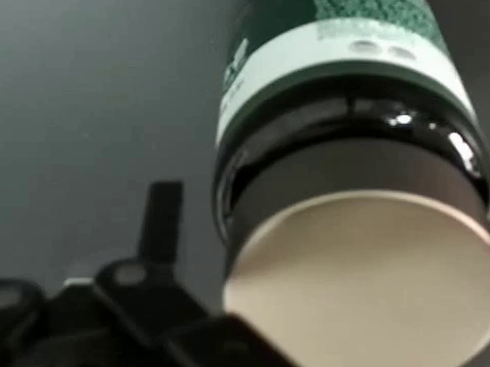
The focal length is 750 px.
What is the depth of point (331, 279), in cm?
14.6
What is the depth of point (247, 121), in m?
0.167
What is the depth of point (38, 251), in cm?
30.7
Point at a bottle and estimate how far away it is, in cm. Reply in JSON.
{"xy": [353, 167], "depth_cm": 14.3}
